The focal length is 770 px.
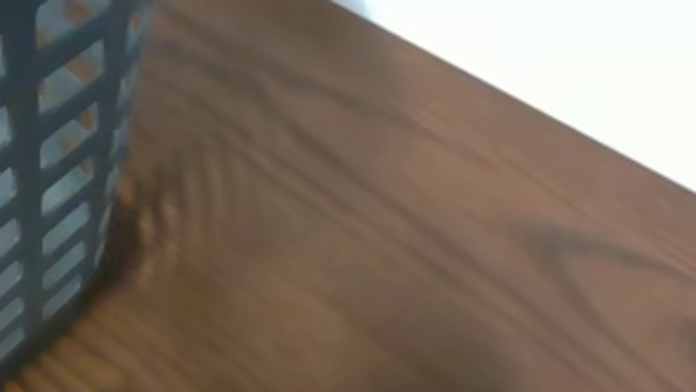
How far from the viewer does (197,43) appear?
0.473m

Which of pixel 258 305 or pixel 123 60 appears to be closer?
pixel 123 60

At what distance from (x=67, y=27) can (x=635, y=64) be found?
362 mm

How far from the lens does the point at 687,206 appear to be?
0.473 meters

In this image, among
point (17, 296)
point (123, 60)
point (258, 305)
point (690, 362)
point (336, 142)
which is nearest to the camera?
point (123, 60)

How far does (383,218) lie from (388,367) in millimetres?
89

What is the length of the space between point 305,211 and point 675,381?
0.632ft

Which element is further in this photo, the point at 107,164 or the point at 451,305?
the point at 451,305

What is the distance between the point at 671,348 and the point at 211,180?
0.241 metres

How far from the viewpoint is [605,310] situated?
408mm

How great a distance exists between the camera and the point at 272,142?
430mm

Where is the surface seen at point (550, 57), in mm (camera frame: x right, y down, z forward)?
(113, -79, 482)

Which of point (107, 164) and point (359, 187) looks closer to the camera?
point (107, 164)

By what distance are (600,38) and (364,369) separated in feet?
0.778

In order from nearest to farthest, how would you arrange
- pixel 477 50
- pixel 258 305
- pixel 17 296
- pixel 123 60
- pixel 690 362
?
pixel 123 60
pixel 17 296
pixel 258 305
pixel 690 362
pixel 477 50

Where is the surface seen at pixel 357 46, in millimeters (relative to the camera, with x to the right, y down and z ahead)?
(3, -94, 505)

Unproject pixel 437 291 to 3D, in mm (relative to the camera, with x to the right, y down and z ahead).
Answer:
(42, 47, 389)

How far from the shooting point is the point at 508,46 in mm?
491

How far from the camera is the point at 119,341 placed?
12.83 inches

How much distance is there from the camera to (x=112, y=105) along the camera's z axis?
0.222 meters

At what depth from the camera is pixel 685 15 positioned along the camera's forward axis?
1.429ft

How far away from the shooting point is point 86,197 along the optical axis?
0.790 ft

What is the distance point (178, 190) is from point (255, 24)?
0.153 metres
